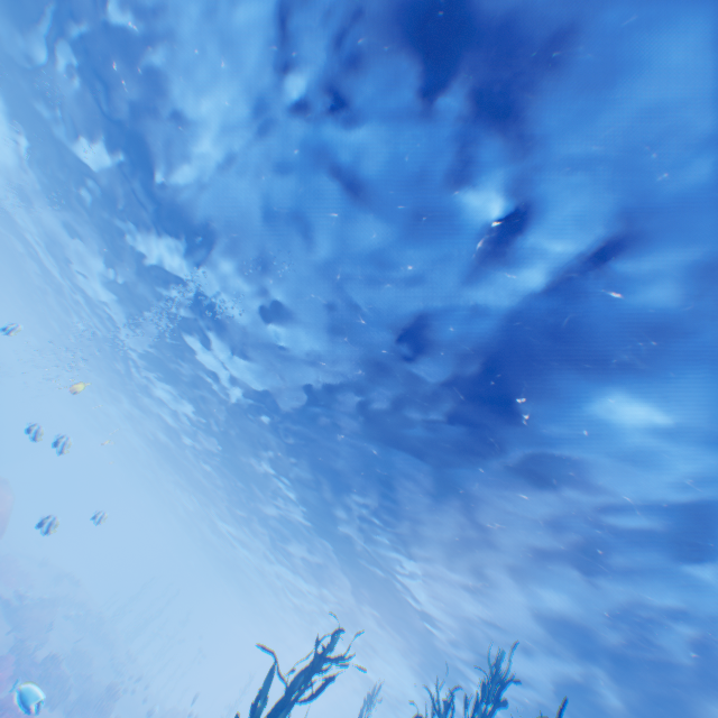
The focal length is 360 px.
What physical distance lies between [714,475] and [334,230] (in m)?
9.06

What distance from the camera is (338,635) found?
6547mm

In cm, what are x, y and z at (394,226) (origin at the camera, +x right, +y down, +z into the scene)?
(77, -289, 780)

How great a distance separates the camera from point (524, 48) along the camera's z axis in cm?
517

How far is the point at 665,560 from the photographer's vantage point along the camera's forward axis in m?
7.91

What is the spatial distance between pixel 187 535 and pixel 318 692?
5574cm

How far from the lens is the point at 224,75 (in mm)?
8484

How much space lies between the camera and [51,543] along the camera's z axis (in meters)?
57.9

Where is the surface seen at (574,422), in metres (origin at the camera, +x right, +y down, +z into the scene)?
(4.55, 1.34, 7.57)

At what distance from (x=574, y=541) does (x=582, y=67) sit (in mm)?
9958

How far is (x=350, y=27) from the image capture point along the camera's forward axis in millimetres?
6383

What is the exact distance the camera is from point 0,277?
38875 mm

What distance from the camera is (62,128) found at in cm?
1442

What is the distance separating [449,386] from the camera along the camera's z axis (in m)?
9.12

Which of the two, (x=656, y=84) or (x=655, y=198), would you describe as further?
(x=655, y=198)

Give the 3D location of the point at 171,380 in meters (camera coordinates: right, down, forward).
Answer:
(-11.49, 1.34, 21.95)

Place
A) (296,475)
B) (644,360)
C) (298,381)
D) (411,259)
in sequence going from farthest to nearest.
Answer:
(296,475)
(298,381)
(411,259)
(644,360)

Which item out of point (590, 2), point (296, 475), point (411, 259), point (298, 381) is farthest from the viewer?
point (296, 475)

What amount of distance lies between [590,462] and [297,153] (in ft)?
31.4

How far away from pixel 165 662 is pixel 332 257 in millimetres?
50191

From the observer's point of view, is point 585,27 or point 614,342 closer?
point 585,27

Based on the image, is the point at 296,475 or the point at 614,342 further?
the point at 296,475

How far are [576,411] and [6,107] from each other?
2600cm
